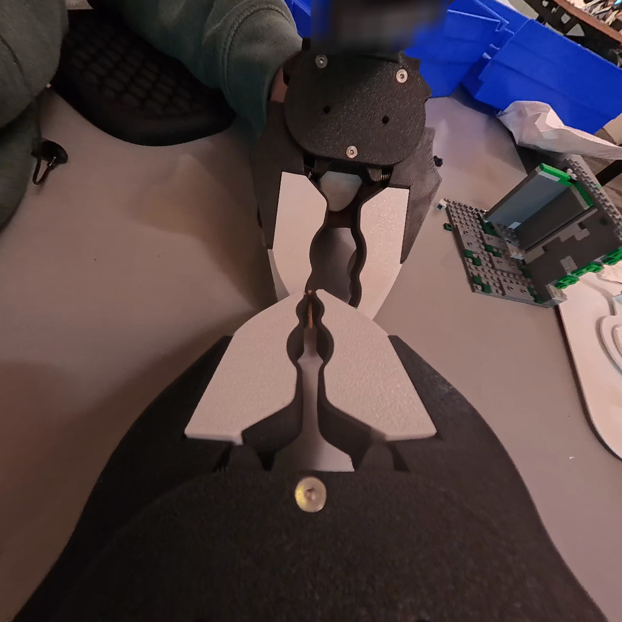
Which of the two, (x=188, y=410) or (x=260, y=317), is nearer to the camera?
(x=188, y=410)

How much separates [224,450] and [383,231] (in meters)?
0.13

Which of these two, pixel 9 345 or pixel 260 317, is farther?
pixel 9 345

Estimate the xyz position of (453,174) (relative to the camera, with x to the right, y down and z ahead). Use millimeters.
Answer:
(187, -179, 343)

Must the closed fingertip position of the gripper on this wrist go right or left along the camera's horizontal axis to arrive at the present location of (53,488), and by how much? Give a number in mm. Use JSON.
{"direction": "left", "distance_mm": 109}

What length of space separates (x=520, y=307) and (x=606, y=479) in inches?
5.65

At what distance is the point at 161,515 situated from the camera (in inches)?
1.83

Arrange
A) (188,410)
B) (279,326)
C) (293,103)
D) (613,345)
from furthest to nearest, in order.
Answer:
(613,345) > (293,103) > (279,326) > (188,410)

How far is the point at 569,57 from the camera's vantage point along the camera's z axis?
0.41 m

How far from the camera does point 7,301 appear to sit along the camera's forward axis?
13.7 cm

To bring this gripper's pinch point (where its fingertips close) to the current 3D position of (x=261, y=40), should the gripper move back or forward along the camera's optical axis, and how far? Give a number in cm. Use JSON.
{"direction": "forward", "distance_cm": 3.4}

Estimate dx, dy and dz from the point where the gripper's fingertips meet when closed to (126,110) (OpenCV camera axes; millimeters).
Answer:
(-142, -146, 56)

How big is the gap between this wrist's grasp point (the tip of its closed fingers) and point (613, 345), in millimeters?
320

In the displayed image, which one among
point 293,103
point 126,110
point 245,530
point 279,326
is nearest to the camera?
point 245,530

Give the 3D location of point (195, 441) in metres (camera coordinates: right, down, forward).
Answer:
(-0.028, 0.031, 0.062)

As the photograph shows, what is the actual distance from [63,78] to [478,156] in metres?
0.48

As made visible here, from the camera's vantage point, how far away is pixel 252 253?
0.20 meters

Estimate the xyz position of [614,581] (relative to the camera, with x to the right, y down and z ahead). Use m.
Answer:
(0.185, 0.165, 0.159)

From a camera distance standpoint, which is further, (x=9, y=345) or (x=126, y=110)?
(x=126, y=110)

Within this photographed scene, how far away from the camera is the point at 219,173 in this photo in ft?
0.73

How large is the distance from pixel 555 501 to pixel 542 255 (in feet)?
0.72

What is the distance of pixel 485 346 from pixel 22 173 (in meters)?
0.35

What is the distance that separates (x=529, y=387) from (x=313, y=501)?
0.783 ft

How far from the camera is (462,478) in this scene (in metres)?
0.06

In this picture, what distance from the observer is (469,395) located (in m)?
0.19

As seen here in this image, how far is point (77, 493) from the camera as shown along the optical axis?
11.2 cm

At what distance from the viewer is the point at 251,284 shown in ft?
0.60
